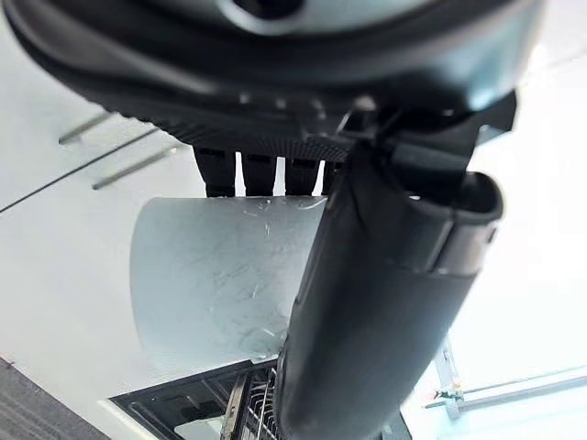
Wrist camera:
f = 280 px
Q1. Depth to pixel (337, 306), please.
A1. About 6cm from the camera.

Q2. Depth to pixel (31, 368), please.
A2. About 64cm from the camera.

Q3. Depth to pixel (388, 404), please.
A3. About 7cm from the camera.

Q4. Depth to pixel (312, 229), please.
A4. About 10cm from the camera.

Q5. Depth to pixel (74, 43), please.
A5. About 5cm from the camera.

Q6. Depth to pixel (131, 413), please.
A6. About 72cm from the camera.

